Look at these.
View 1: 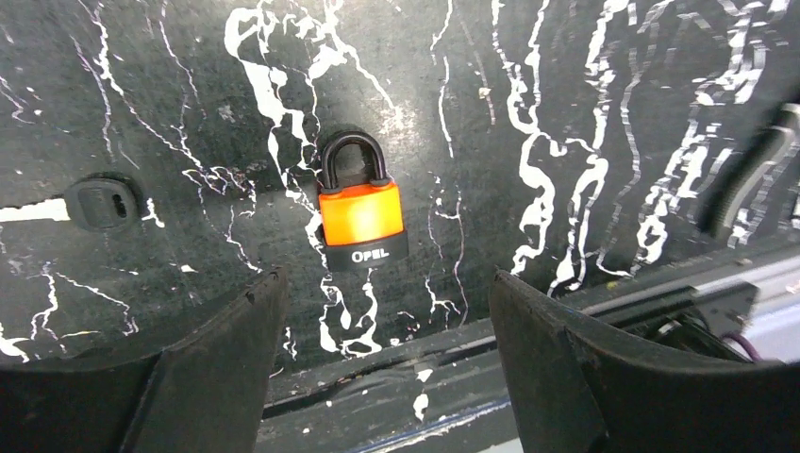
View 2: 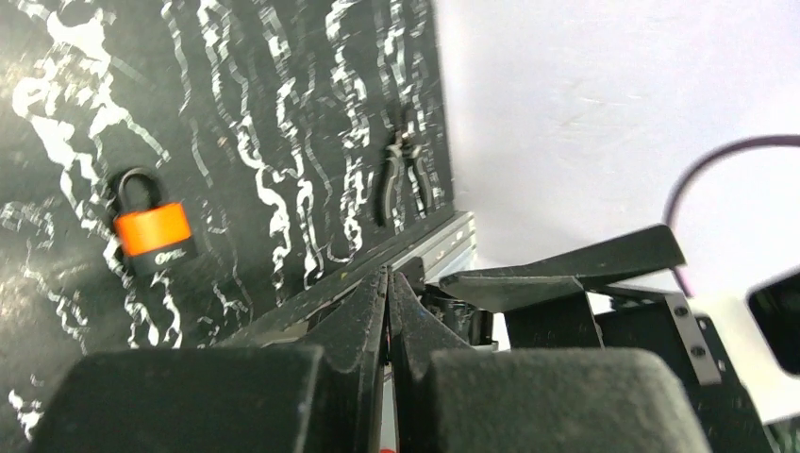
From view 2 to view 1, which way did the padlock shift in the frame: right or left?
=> right
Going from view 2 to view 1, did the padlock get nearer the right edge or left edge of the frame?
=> right edge
